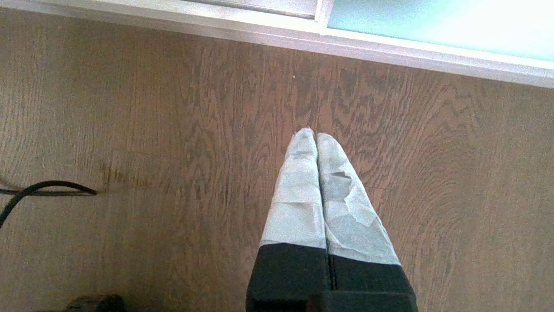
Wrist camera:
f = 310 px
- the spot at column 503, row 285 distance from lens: 57 cm
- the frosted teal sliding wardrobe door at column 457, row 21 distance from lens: 37 cm
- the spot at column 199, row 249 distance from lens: 58 cm
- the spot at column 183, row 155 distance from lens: 57 cm
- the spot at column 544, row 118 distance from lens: 55 cm
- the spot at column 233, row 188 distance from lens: 57 cm
